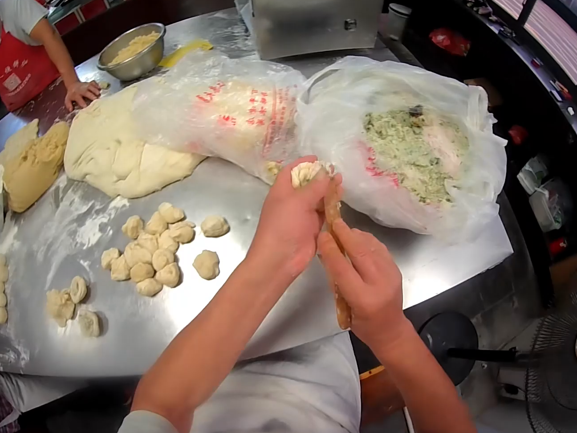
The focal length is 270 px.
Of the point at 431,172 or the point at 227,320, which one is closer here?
the point at 227,320

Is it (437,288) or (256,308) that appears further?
(437,288)

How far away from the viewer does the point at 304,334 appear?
1.462 ft

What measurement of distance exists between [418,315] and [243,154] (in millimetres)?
1229

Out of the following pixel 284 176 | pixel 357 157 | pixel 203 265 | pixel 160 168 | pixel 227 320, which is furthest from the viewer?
pixel 160 168

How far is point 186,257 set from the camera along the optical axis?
19.26 inches

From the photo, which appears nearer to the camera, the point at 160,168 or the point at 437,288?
the point at 437,288

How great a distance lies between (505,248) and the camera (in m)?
0.487

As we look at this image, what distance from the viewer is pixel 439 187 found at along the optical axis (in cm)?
43.6

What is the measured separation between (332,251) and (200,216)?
1.071 feet

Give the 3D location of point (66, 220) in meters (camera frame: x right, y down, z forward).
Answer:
(-0.557, 0.005, 0.521)

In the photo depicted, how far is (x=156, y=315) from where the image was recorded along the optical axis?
0.451m

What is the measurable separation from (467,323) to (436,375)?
1334 millimetres

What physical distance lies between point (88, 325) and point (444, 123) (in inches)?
32.87

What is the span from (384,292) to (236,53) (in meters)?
0.789

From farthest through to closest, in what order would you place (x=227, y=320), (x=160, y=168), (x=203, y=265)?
(x=160, y=168), (x=203, y=265), (x=227, y=320)

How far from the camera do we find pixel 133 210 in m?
0.530

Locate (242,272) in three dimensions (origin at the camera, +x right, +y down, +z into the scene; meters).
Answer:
(-0.045, 0.055, 0.263)

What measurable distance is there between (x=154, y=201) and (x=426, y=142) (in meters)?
0.562

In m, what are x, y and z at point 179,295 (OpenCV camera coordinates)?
(-0.202, 0.147, 0.467)

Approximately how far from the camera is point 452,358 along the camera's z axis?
3.610ft

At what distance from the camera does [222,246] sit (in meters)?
0.502

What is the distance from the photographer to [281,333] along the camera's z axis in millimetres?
446
